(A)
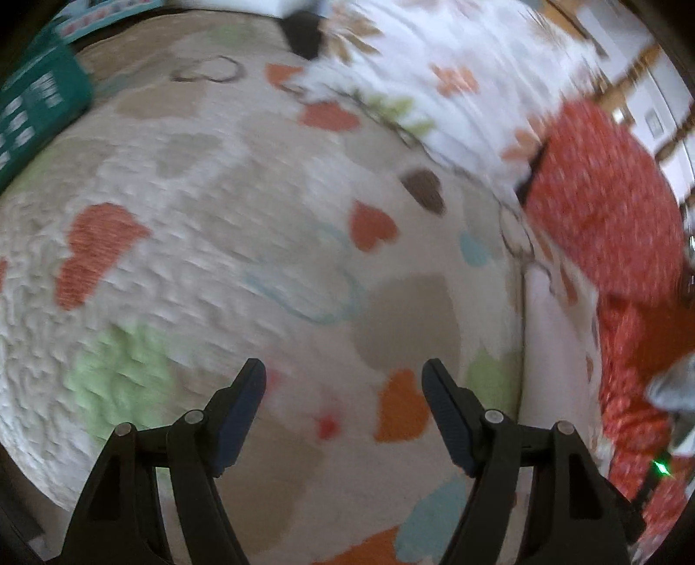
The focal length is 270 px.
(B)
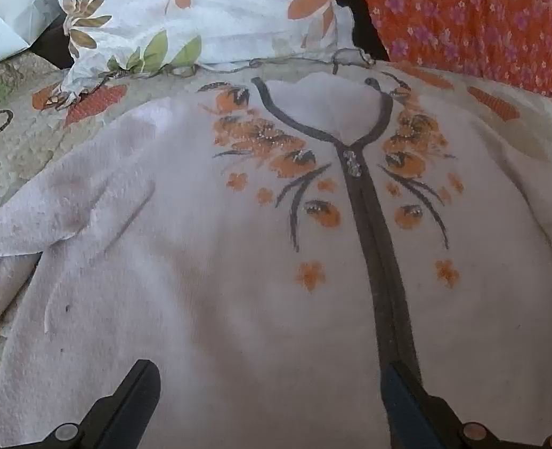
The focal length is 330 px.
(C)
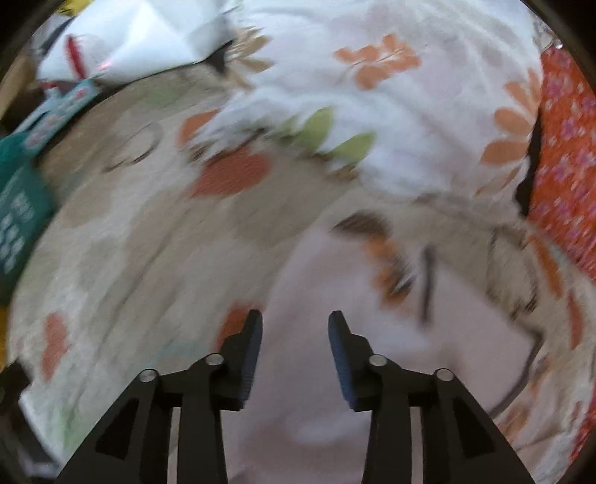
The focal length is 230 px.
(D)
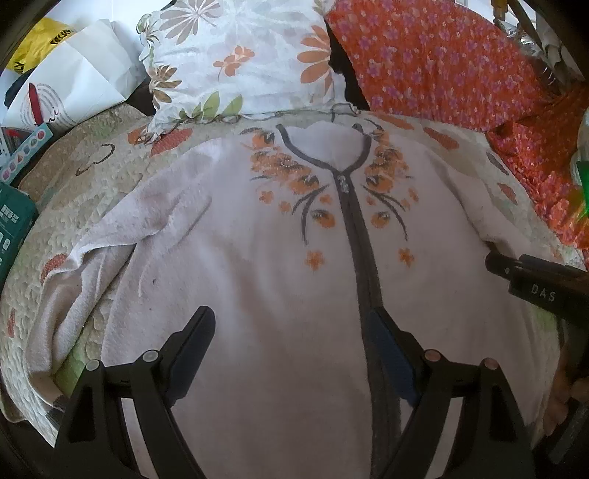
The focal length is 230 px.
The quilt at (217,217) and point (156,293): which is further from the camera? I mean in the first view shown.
the quilt at (217,217)
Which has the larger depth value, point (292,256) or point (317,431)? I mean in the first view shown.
point (292,256)
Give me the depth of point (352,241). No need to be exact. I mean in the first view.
24 cm
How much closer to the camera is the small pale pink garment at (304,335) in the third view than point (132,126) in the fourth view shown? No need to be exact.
24 cm
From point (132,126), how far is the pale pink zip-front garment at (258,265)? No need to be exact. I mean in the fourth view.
54 cm
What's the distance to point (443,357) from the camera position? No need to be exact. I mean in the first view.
22 cm
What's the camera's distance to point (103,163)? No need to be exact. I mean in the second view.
25 cm
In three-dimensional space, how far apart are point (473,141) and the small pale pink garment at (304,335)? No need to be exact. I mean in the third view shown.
23 cm
